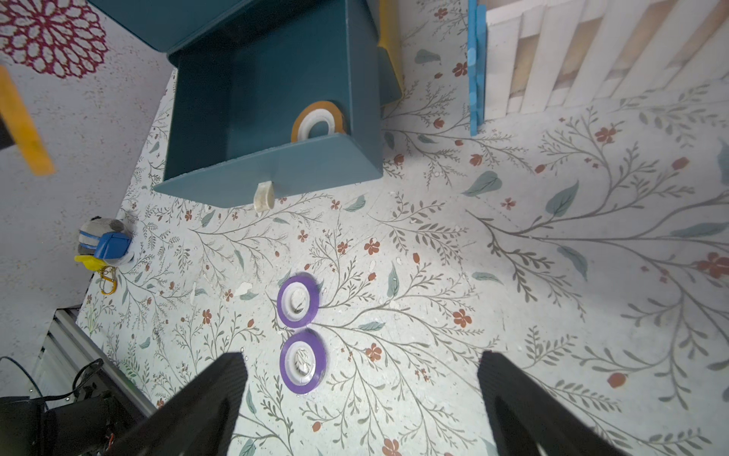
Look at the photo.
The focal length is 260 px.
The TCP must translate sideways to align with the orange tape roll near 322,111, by 4 cm left.
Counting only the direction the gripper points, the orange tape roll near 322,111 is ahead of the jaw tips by 19 cm.
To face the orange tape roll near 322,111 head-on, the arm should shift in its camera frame up.
